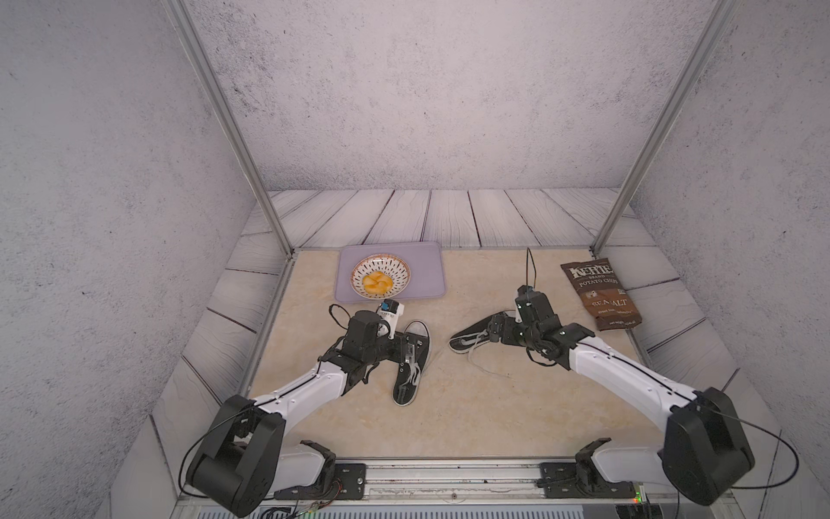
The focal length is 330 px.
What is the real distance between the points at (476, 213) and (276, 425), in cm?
90.4
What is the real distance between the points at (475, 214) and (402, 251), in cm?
30.0
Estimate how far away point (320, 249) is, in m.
1.27
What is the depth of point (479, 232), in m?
1.21
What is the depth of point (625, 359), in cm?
52.8
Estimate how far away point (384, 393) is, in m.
0.89
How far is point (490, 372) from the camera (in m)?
0.92
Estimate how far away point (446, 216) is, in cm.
115.2
